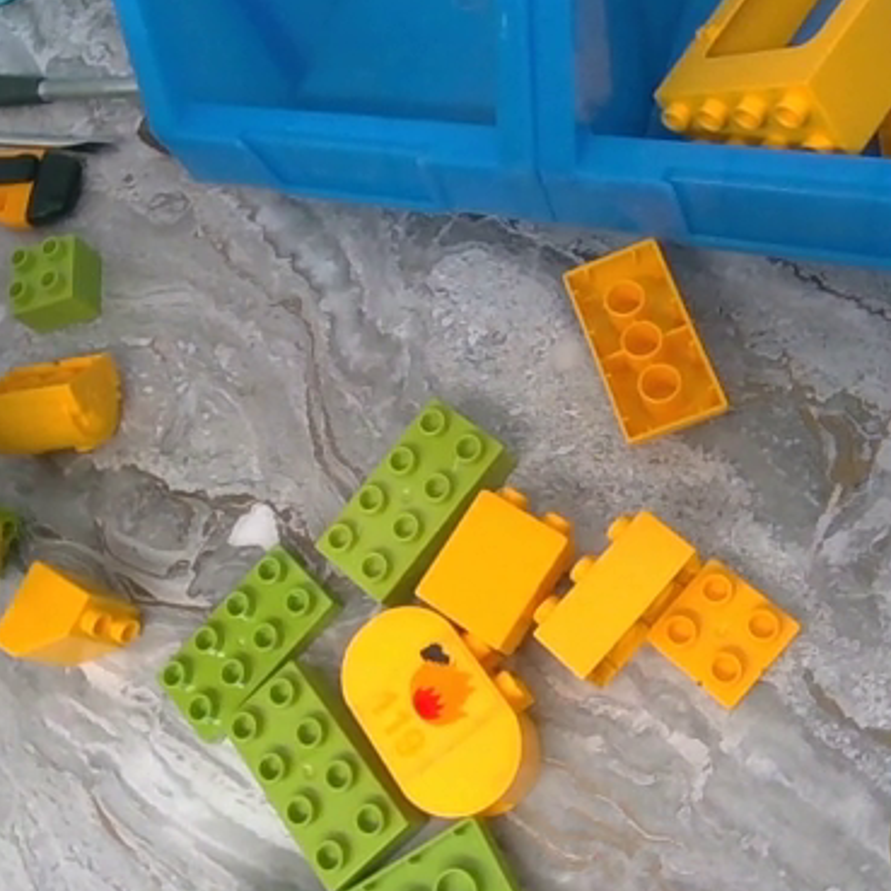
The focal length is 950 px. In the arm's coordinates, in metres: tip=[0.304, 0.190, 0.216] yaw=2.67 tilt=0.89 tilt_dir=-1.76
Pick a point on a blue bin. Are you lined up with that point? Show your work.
Blue bin: at (411, 42)
Spot straight below the gripper: (664, 836)
Offset right in the picture ≈ -0.067 m
Offset up in the picture ≈ 0.308 m
Picture right, in the arm's axes = (cos(yaw), sin(yaw)) = (cos(2.67), sin(2.67)) = (-0.891, 0.454)
Picture up, in the arm's axes = (-sin(yaw), cos(yaw)) = (-0.454, -0.891)
Move = offset right × picture right + offset up × picture up = -0.067 × (-0.891, 0.454) + 0.308 × (-0.454, -0.891) = (-0.080, -0.305) m
Goal = tip + move = (0.304, 0.190) + (-0.080, -0.305) = (0.224, -0.115) m
Distance to move = √((-0.080)² + (-0.305)²) = 0.315 m
Lined up (within 0.02 m)? 0.315 ≥ 0.02, so no
